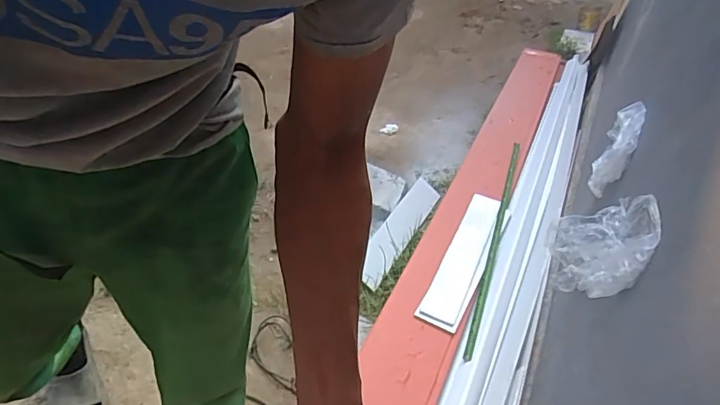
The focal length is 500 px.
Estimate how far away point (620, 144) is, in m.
1.132
